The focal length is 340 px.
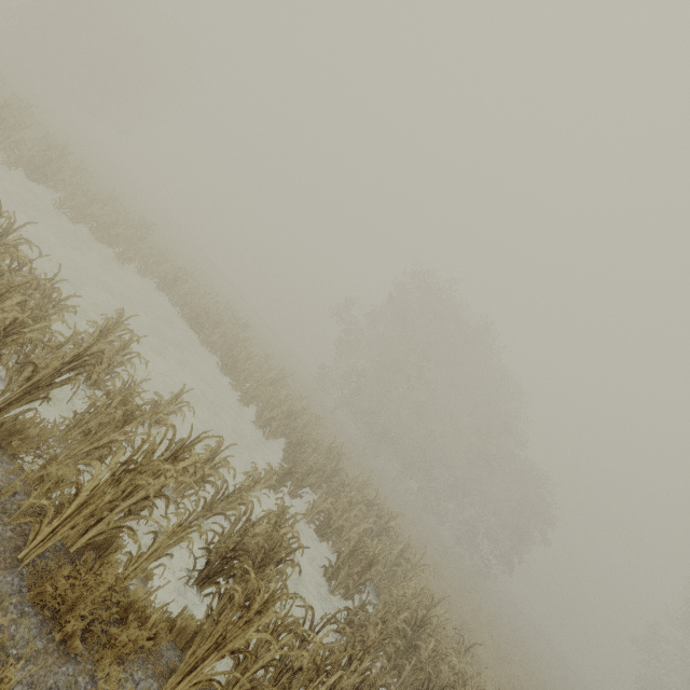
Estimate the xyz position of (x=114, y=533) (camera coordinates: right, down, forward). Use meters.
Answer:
(-2.78, 2.27, 4.17)

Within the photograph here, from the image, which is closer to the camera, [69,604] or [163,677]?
[69,604]

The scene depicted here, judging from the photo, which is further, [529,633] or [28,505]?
[529,633]

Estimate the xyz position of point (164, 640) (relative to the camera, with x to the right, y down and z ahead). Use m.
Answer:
(-2.01, 3.29, 3.84)

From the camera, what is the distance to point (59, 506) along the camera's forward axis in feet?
13.5

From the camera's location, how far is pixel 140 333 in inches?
510

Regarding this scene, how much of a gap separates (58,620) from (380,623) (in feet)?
20.5

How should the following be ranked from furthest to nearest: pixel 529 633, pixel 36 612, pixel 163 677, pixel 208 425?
pixel 529 633
pixel 208 425
pixel 163 677
pixel 36 612

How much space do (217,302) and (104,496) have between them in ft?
59.3

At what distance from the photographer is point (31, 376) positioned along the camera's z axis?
162 inches

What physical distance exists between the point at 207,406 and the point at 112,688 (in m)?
10.0

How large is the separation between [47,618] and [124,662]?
0.93 m

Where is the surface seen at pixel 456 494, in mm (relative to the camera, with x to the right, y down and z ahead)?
(9678, 12951, 29922)

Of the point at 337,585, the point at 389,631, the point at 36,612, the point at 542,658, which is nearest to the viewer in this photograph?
the point at 36,612

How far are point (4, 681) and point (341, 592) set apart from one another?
300 inches

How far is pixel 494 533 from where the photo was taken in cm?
3294

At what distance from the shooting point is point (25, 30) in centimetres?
2955

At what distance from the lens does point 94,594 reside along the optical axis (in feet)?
11.4

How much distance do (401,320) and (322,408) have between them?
10.9 metres

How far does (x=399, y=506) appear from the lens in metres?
29.1

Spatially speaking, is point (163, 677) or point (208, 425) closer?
point (163, 677)
